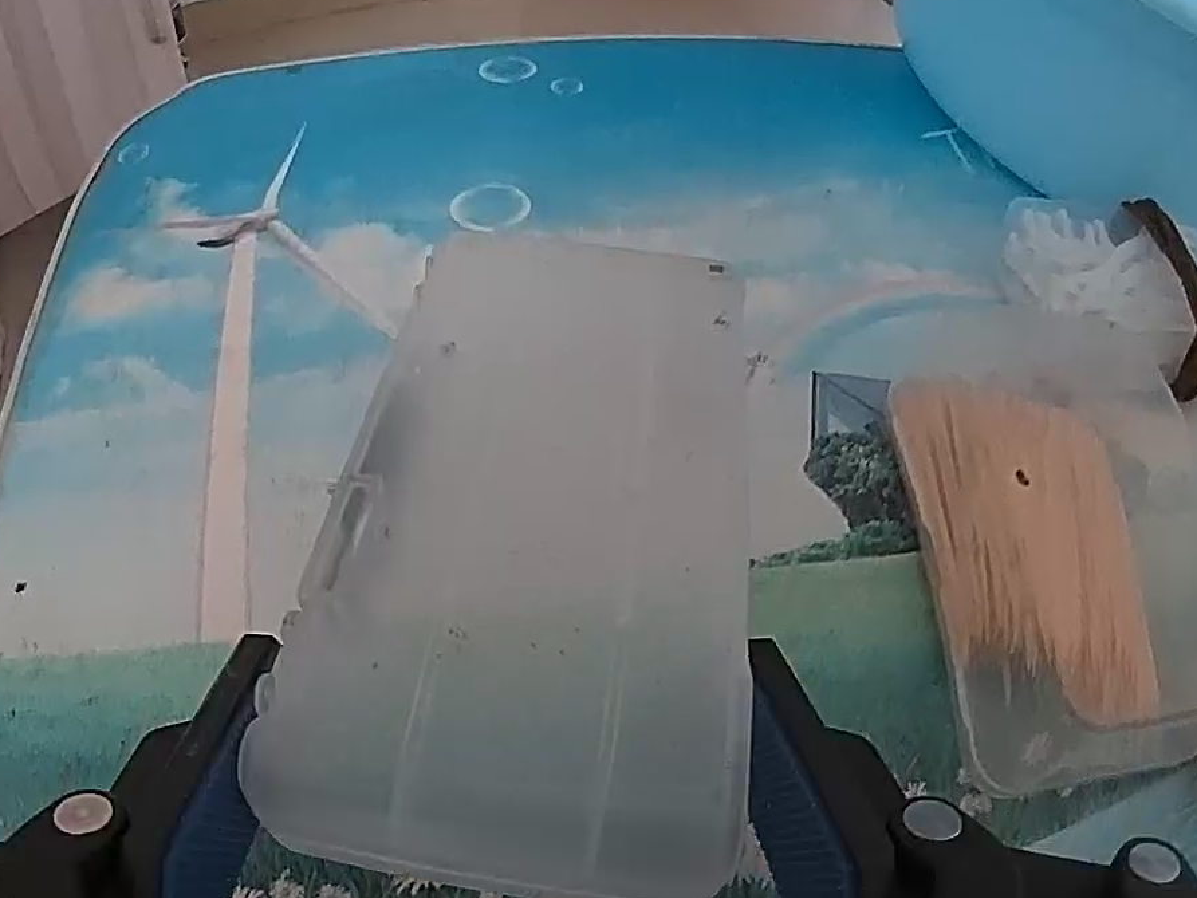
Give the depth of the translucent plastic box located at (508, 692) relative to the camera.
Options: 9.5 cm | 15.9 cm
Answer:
9.5 cm
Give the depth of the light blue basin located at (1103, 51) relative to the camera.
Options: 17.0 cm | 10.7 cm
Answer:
17.0 cm
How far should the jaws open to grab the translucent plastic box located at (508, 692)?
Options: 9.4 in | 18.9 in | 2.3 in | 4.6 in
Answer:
2.3 in
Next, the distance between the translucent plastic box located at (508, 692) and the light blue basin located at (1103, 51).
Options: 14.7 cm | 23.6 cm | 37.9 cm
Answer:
23.6 cm
